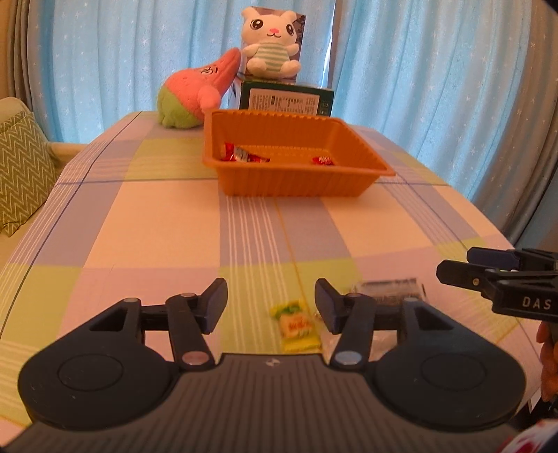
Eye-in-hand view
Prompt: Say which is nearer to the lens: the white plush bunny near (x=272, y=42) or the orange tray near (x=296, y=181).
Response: the orange tray

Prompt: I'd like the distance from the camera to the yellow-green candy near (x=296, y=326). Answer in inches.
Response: 7.6 inches

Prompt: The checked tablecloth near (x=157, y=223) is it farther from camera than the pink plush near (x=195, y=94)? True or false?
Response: false

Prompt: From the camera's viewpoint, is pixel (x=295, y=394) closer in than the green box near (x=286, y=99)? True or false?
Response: true

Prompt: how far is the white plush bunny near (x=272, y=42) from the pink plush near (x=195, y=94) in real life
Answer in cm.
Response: 19.7 centimetres

